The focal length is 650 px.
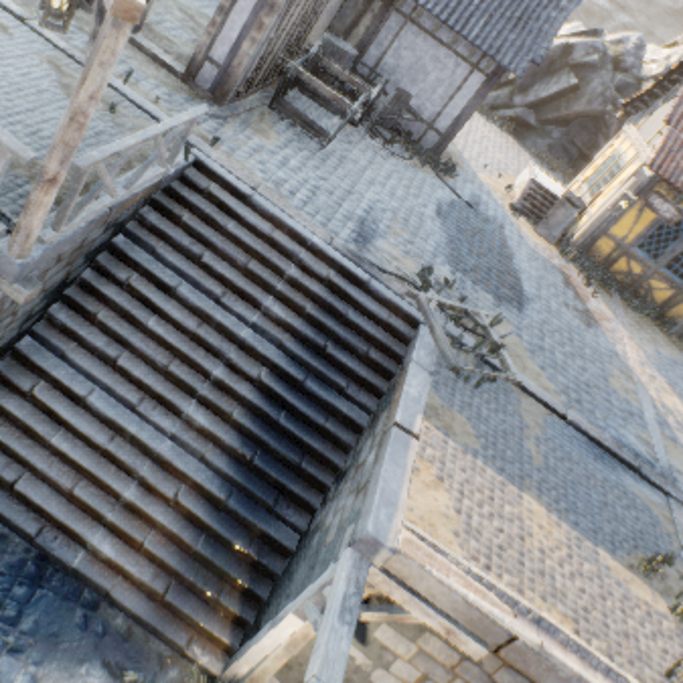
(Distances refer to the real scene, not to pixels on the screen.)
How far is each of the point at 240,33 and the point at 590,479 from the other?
9.00 m

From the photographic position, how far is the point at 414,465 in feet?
26.2

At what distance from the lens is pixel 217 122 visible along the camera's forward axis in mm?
10849

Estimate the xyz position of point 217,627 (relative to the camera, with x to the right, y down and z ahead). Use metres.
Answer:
(-1.53, 3.38, 8.62)

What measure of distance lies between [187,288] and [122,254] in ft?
3.42

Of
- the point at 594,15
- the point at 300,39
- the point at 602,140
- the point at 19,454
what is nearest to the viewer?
the point at 19,454

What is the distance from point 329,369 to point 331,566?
3.08 m

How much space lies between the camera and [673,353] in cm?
1611

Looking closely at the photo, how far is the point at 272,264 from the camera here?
32.0 feet

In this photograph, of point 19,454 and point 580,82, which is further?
point 580,82

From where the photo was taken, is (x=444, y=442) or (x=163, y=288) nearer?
(x=444, y=442)

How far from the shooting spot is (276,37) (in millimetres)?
11221

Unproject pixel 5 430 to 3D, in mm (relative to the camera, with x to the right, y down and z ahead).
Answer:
(-4216, 1058, 8285)

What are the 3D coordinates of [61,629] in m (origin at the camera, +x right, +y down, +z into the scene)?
(-3.18, 3.16, 7.92)

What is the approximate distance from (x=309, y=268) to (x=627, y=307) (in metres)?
10.2

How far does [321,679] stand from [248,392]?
13.3ft

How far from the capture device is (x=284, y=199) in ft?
34.0

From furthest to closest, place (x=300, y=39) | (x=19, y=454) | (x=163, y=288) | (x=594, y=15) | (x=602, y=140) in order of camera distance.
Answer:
(x=594, y=15) → (x=602, y=140) → (x=300, y=39) → (x=163, y=288) → (x=19, y=454)

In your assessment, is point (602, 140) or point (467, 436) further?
point (602, 140)

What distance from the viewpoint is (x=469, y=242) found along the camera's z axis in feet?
44.8

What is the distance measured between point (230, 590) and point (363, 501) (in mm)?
2483

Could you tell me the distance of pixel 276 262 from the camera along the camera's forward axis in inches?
382

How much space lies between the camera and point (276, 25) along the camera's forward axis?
35.3ft
